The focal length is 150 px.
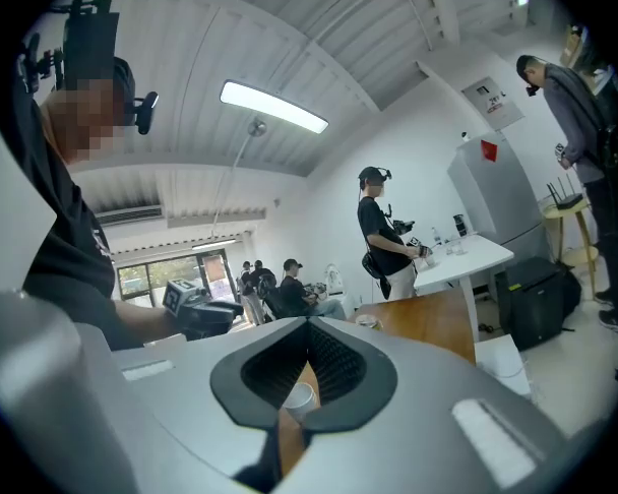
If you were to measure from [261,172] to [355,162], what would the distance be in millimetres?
1452

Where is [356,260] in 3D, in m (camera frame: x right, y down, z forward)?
(0.736, 0.216, 2.333)

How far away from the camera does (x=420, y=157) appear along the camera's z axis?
1.439m

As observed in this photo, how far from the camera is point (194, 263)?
415.9 centimetres

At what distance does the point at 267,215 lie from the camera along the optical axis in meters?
4.013

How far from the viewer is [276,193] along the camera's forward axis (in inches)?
135.04

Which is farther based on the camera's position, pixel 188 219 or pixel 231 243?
pixel 231 243

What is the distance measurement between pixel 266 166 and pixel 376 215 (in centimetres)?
197.3

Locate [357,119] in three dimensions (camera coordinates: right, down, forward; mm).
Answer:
(742, -1941, 1870)

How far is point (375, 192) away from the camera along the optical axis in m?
1.208

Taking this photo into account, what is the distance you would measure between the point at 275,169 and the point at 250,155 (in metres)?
0.487

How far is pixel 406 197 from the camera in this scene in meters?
1.676

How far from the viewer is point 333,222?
253.4cm

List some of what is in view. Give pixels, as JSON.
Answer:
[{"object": "cup", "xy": [299, 396]}]

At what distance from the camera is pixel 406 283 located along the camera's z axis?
1.074m

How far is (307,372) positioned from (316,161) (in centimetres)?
292.9

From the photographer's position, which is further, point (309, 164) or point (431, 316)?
point (309, 164)

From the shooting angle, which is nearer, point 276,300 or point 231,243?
point 276,300
